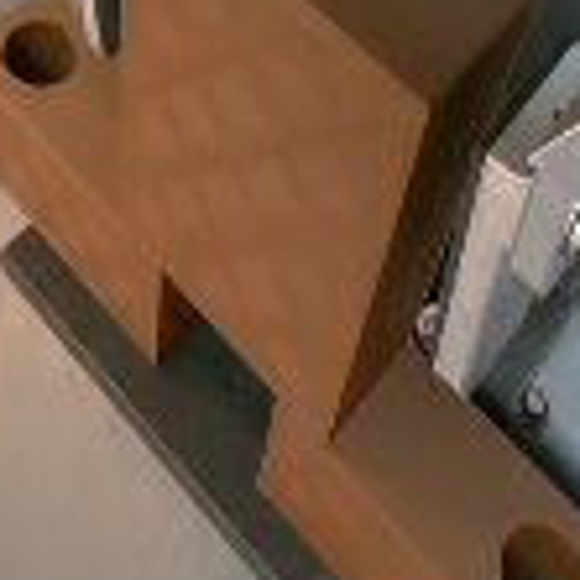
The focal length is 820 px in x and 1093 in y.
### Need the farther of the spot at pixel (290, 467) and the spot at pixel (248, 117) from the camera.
I'd go with the spot at pixel (290, 467).

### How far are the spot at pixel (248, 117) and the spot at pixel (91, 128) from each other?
roughly 0.071 meters

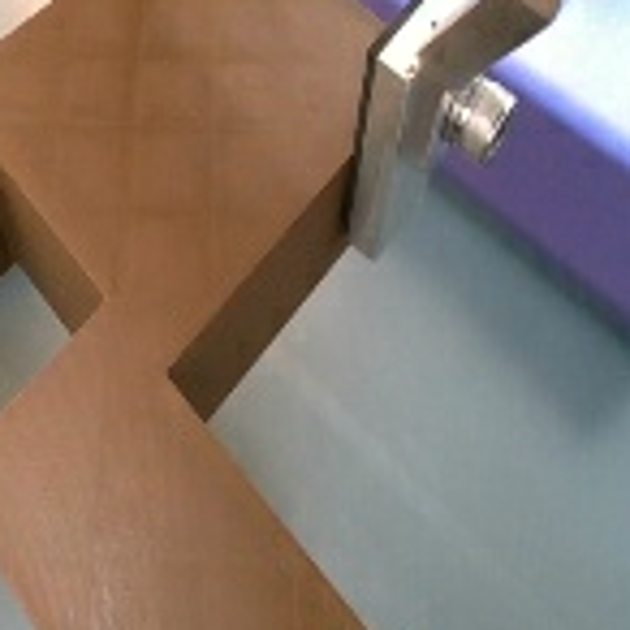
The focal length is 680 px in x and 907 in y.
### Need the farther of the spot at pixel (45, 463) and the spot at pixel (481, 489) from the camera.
I'd go with the spot at pixel (481, 489).

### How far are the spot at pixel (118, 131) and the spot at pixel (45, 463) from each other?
roughly 0.050 meters

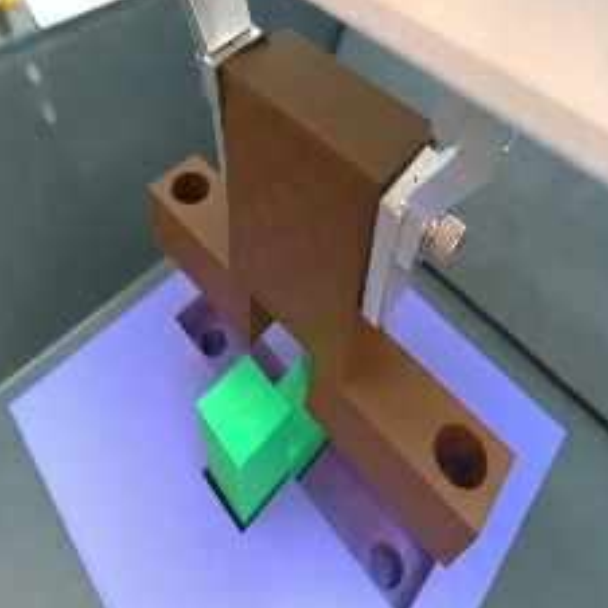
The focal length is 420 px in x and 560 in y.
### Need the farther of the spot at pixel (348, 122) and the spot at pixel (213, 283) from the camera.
I'd go with the spot at pixel (213, 283).

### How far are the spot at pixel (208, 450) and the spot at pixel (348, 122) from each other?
roughly 0.137 meters

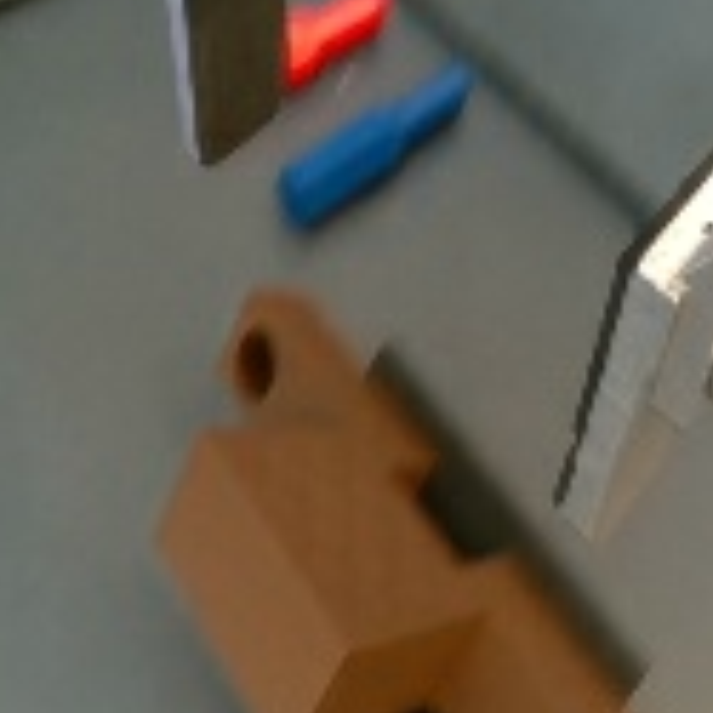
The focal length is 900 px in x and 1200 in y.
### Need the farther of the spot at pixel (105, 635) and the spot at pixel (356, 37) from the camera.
I'd go with the spot at pixel (356, 37).

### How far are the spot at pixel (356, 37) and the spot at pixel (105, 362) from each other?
roughly 0.184 meters

